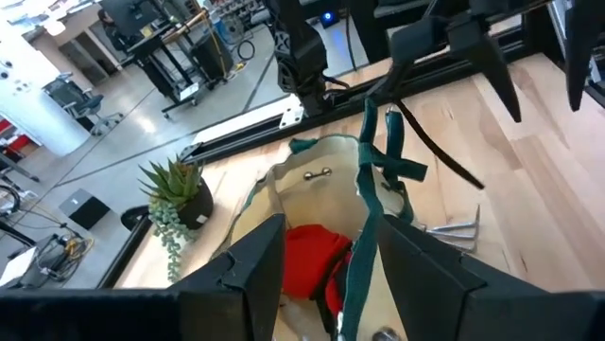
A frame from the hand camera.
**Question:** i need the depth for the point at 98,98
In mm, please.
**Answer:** 4914 mm

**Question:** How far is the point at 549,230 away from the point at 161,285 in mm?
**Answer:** 492 mm

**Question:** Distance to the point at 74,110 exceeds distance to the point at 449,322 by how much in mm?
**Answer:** 4656 mm

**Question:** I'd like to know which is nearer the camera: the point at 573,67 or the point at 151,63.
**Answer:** the point at 573,67

